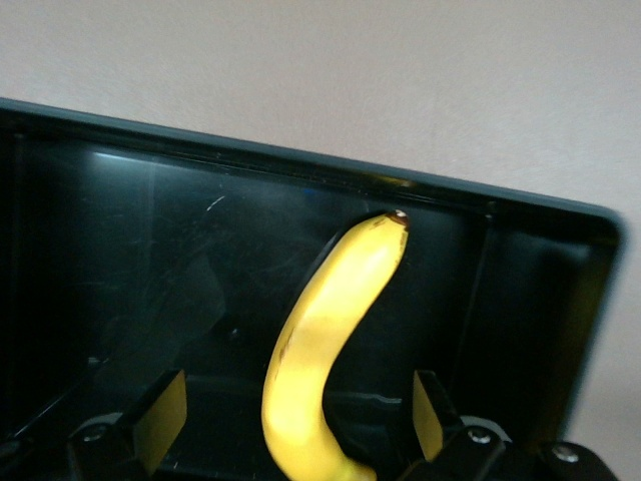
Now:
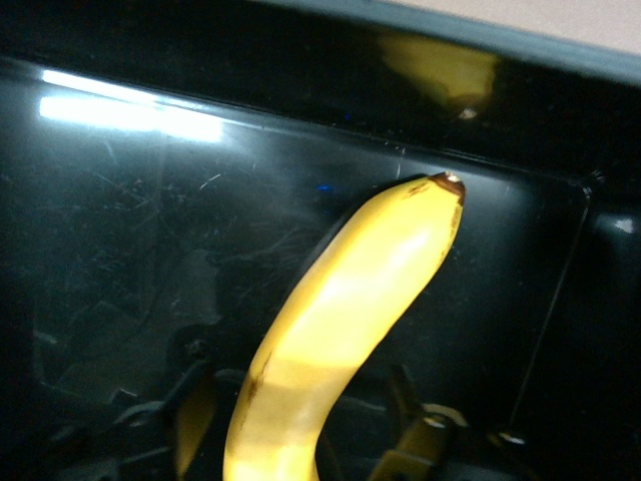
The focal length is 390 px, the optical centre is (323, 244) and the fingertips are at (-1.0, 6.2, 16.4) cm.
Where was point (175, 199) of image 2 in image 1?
[220, 233]
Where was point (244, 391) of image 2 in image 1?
[276, 356]
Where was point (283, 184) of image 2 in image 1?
[293, 220]
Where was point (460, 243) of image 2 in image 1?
[410, 253]
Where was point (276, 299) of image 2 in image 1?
[290, 297]
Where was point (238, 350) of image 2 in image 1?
[266, 334]
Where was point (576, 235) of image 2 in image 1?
[484, 245]
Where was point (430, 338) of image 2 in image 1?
[395, 318]
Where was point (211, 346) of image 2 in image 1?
[247, 332]
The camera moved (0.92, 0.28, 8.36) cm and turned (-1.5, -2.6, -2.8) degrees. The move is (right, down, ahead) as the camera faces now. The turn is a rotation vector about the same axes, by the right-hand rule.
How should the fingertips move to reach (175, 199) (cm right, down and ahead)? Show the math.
Match in image 1: (220, 233)
Lens distortion: small
Corrected for the turn = (220, 233) rotated by (1.5, 2.6, 2.8) degrees = (239, 218)
Disparity in x = 239 - 175 = 64 px
Pixels from centre = 239 - 323 = -84 px
Depth = (focal length * move right - pixels from centre * move ahead) / disparity = (390 * 0.92 - (-84) * 8.36) / 64 = (358.8 - (-702.24)) / 64 = 1061.04 / 64 = 16.6 cm
Right of the camera = (x - centre x) * depth / focal length = (175 - 323) * 16.6 / 390 = -6.3 cm
Down from the camera = (y - centre y) * depth / focal length = (199 - 244) * 16.6 / 390 = -1.9 cm
From the fingertips = (right, down, depth) - fingertips = (-6.3, -1.9, 16.6) - (-1.0, 6.2, 16.4) = (-5.3, -8.1, 0.2) cm
Between the fingers? no
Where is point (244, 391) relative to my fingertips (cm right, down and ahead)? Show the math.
Match in image 1: (276, 356)
Lens distortion: small
Corrected for the turn = (276, 356) rotated by (1.5, 2.6, 2.8) degrees = (289, 343)
Disparity in y = 343 - 391 = -48 px
Pixels from centre = 343 - 244 = 99 px
Depth = (focal length * move down - pixels from centre * move ahead) / disparity = (390 * 0.28 - 99 * 8.36) / (-48) = (109.2 - 827.64) / (-48) = -718.44 / (-48) = 15.0 cm
Right of the camera = (x - centre x) * depth / focal length = (244 - 323) * 15.0 / 390 = -3.0 cm
Down from the camera = (y - centre y) * depth / focal length = (391 - 244) * 15.0 / 390 = 5.7 cm
From the fingertips = (right, down, depth) - fingertips = (-3.0, 5.7, 15.0) - (-1.0, 6.2, 16.4) = (-2.0, -0.5, -1.4) cm
Between the fingers? maybe
